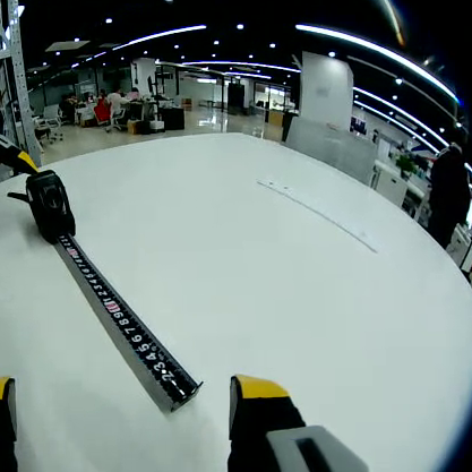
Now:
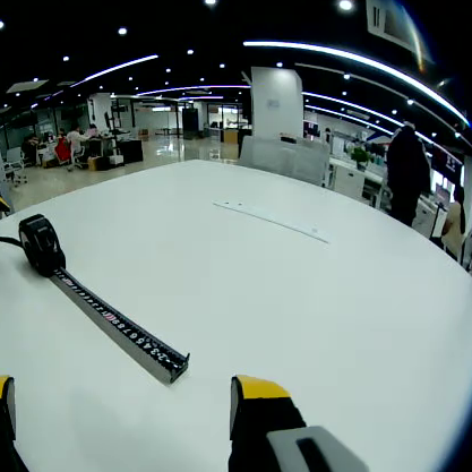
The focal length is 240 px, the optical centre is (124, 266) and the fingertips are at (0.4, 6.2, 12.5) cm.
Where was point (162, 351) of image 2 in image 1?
[169, 368]
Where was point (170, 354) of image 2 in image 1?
[178, 375]
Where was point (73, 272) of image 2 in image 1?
[79, 241]
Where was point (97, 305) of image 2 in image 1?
[101, 287]
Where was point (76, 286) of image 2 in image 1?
[81, 260]
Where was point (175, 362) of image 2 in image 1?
[183, 386]
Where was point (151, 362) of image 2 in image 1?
[150, 382]
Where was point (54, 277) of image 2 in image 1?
[59, 245]
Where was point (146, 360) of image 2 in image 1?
[145, 377]
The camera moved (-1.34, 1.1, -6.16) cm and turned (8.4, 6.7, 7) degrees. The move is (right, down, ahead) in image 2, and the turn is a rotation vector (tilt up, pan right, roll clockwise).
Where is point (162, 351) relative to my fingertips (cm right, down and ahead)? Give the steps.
Match in image 1: (169, 368)
Lens distortion: small
Corrected for the turn = (169, 368) rotated by (-8.4, -6.7, -7) degrees = (158, 405)
Disparity in y = 405 − 351 = 54 px
Pixels from centre = 405 − 266 = 139 px
Depth = (focal length × move down − pixels from centre × move ahead) / disparity = (240 × 1.1 − 139 × (-6.16)) / 54 = (264 − (-856.24)) / 54 = 1120.24 / 54 = 20.7 cm
Right of the camera ≈ 3.5 cm
Down from the camera ≈ 7.7 cm
Offset = (right, down, depth) − fingertips = (3.5, 7.7, 20.7) − (0.4, 6.2, 12.5) = (3.1, 1.5, 8.2) cm
If I closed now, would that point be between the fingertips? no
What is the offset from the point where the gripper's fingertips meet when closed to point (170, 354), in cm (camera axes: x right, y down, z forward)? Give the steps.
Match in image 1: (178, 375)
Lens distortion: large, but it mostly cancels out here
Corrected for the turn = (178, 375) rotated by (-8.4, -6.7, -7) degrees = (168, 411)
Disparity in y = 411 − 354 = 57 px
Pixels from centre = 411 − 266 = 145 px
Depth = (focal length × move down − pixels from centre × move ahead) / disparity = (240 × 1.1 − 145 × (-6.16)) / 57 = (264 − (-893.2)) / 57 = 1157.2 / 57 = 20.3 cm
Right of the camera ≈ 4.2 cm
Down from the camera ≈ 8.0 cm
Offset = (right, down, depth) − fingertips = (4.2, 8.0, 20.3) − (0.4, 6.2, 12.5) = (3.8, 1.8, 7.8) cm
If I closed now, would that point be between the fingertips? no
